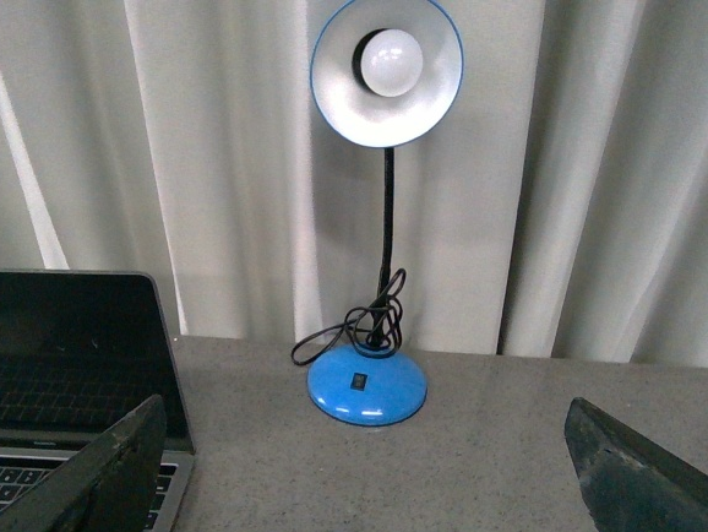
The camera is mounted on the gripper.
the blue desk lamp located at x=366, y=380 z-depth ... 54 centimetres
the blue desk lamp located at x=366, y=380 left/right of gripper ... Right
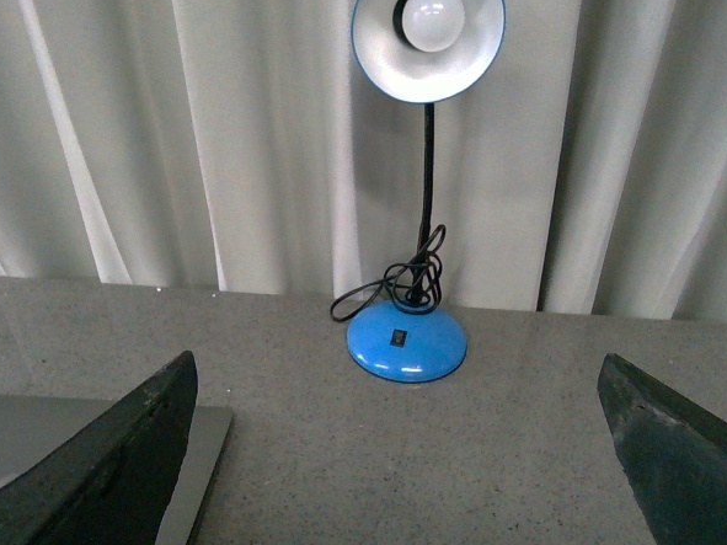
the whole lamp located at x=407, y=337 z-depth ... 54 centimetres
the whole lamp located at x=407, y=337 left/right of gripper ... Right
